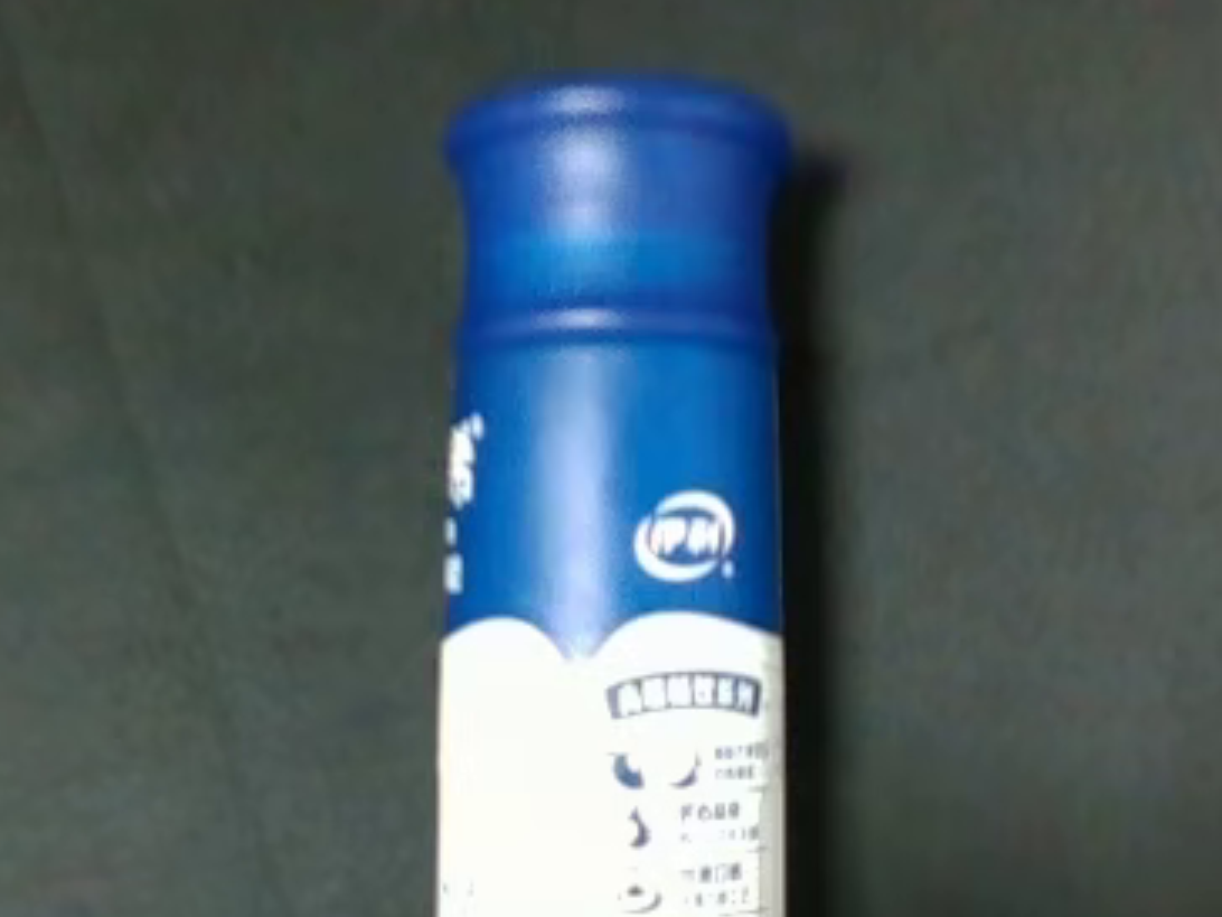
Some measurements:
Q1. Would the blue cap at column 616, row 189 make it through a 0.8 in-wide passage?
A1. No

